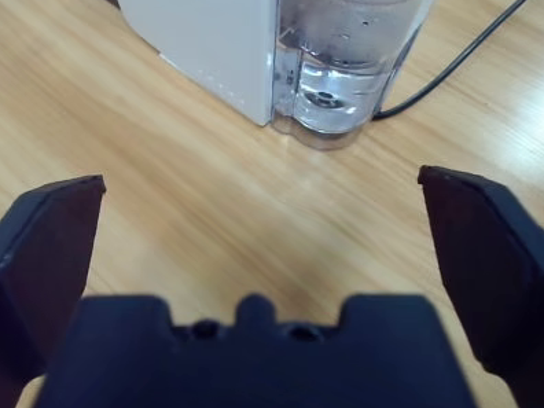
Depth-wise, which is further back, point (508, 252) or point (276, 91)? point (276, 91)
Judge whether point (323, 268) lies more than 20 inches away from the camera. no
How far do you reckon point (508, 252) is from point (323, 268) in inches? 8.5 inches
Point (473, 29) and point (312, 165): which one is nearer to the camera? point (312, 165)
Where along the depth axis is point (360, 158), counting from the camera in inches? 13.2 inches
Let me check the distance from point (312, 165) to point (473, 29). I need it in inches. 8.7 inches
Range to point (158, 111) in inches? 13.6 inches
